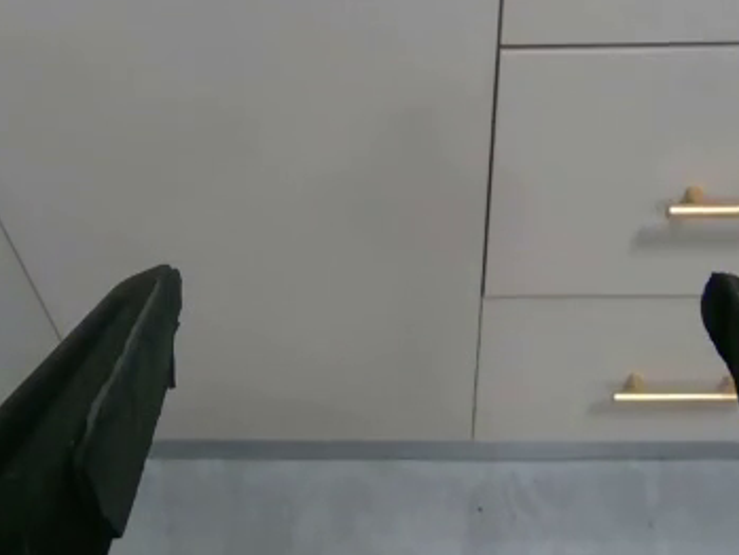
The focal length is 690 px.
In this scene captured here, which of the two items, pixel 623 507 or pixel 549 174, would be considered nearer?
pixel 549 174

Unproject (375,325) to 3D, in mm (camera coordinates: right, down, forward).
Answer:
(7, 42, 600)

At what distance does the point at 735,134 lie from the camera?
0.459m

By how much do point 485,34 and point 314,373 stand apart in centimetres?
35.1

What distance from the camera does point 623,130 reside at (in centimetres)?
46.1

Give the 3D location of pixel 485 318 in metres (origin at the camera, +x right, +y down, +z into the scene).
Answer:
(0.101, 0.036, 0.588)

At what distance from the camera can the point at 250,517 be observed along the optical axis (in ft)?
2.489

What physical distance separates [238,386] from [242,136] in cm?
27.8

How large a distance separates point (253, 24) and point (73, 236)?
0.780 ft

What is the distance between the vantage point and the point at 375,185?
50.2 cm

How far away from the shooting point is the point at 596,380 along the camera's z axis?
635 mm

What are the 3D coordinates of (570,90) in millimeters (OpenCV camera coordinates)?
(130, -120, 444)

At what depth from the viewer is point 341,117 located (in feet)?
1.533

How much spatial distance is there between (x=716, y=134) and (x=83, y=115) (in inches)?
16.87

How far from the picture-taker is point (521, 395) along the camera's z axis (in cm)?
65.4

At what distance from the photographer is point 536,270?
1.796 feet

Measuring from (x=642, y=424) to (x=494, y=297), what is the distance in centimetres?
24.2

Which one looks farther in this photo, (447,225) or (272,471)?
(272,471)

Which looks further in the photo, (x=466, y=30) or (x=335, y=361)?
(x=335, y=361)

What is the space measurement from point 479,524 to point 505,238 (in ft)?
1.148

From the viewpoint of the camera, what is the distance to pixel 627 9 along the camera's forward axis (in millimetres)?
409
